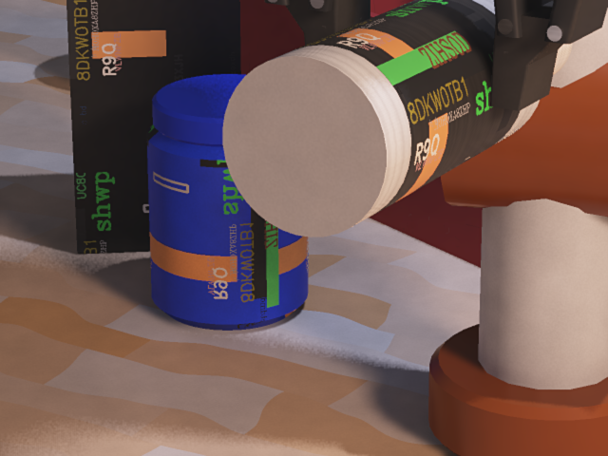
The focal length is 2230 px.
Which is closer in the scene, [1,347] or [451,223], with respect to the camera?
[1,347]

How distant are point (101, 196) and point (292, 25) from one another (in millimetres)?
165

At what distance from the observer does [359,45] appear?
60.7 centimetres

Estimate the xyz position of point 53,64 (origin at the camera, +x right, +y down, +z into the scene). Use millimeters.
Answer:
(-175, -115, 1561)

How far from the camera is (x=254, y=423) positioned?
104.0 cm

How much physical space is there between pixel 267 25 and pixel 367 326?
0.829ft

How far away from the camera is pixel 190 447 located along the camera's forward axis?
40.02 inches

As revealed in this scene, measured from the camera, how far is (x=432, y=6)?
0.654m

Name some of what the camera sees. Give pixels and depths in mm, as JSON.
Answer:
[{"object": "jar", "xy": [212, 221], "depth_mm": 1110}]

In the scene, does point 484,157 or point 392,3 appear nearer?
point 484,157

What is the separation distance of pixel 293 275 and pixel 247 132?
0.536 m

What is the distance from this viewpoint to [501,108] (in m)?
0.652

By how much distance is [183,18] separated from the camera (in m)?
1.189

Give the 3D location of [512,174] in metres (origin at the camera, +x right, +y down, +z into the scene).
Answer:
(0.089, -0.023, 0.951)

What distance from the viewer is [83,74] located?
119.5cm

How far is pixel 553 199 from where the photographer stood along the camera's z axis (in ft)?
3.142

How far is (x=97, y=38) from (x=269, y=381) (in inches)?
8.88

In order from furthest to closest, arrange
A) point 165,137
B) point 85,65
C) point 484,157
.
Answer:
point 85,65
point 165,137
point 484,157
